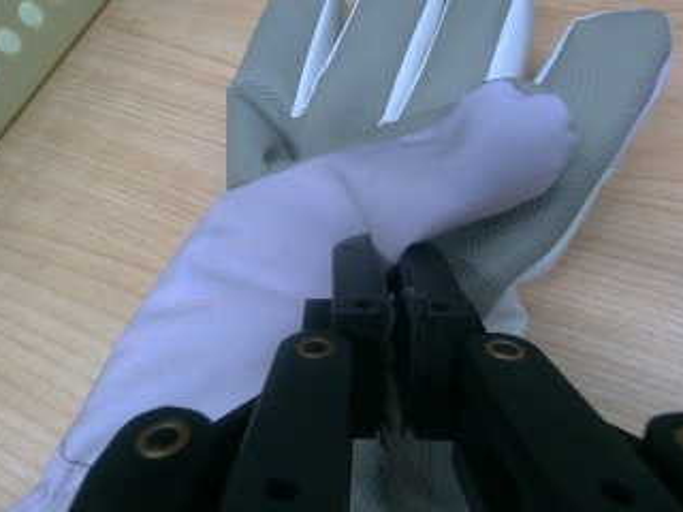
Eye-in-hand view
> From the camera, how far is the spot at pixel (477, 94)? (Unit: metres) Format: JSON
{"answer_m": 0.087}
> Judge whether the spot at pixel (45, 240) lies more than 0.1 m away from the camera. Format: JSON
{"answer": true}
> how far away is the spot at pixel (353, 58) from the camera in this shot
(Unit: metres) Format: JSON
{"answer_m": 0.128}
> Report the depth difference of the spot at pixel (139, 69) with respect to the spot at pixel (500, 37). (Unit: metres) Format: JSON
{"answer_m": 0.070}
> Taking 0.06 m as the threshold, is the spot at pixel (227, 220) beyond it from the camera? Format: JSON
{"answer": true}
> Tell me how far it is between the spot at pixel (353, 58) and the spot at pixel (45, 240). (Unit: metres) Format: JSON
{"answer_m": 0.125}
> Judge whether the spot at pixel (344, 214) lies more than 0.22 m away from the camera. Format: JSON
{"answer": false}
